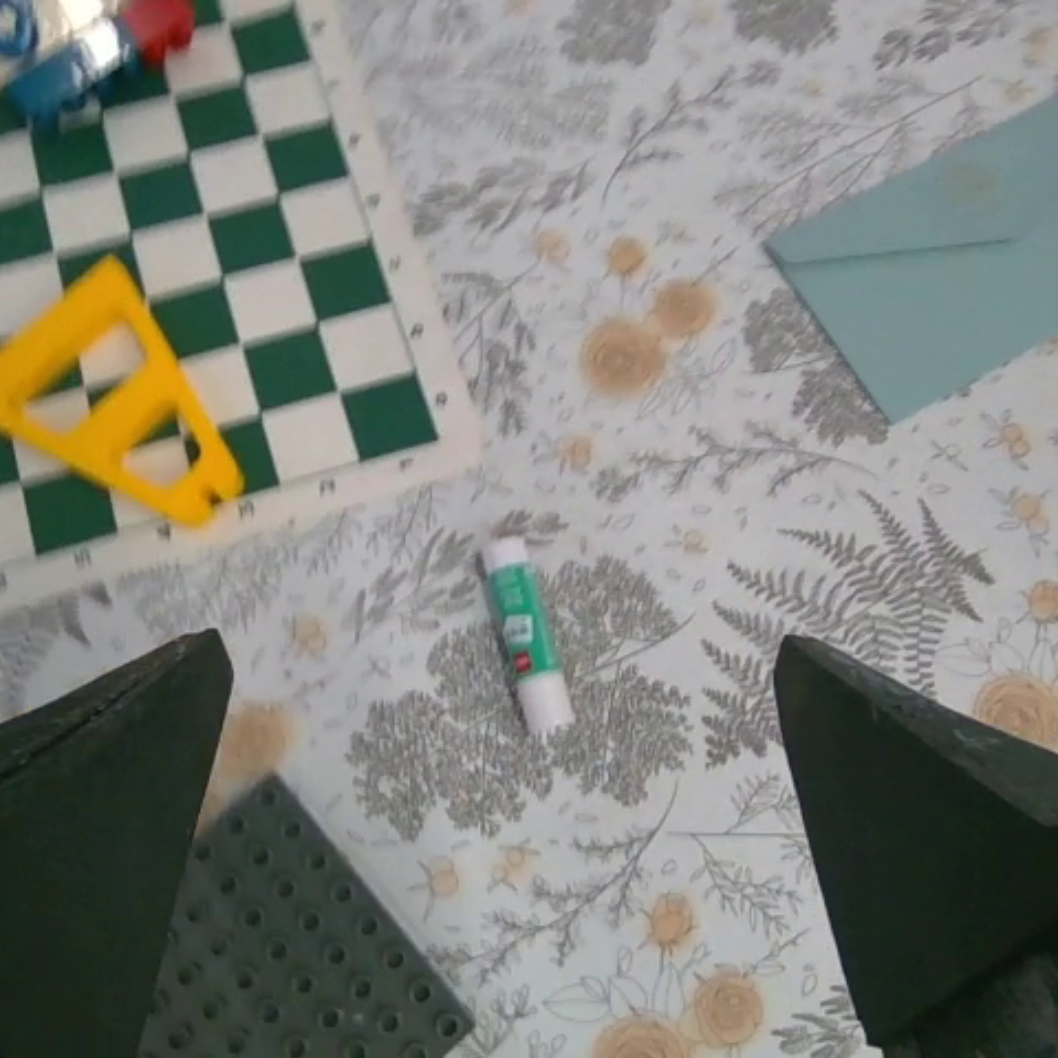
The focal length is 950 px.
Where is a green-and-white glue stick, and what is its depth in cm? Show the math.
Location: (532, 651)
Edge pixels: (502, 538), (550, 730)
Size in pixels = √((550 - 502)² + (730 - 538)²) = 198 px
True size ≈ 8.3 cm
Depth = focal length · true size / size in pixels = 950 · 8.3 / 198 = 39.8 cm
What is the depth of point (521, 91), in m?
0.490
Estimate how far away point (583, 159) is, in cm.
48.0
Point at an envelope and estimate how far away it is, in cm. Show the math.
Location: (966, 258)
Edge pixels: (949, 148), (1052, 336)
Size in pixels = √((1052 - 949)² + (336 - 148)²) = 214 px
True size ≈ 11.2 cm
Depth = focal length · true size / size in pixels = 950 · 11.2 / 214 = 49.7 cm
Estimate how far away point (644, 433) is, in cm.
43.9
